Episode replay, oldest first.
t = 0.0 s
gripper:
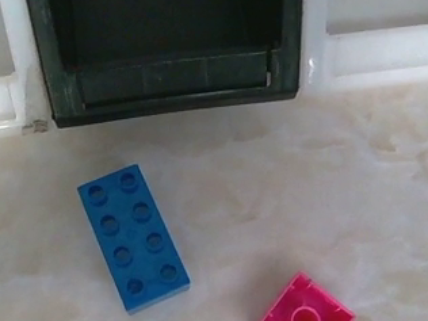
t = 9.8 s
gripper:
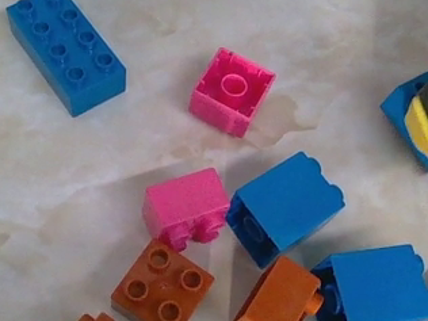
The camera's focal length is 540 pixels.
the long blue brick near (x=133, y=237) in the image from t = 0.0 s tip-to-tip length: 2.5 inches
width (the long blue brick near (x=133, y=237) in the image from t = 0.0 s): 1.2 inches
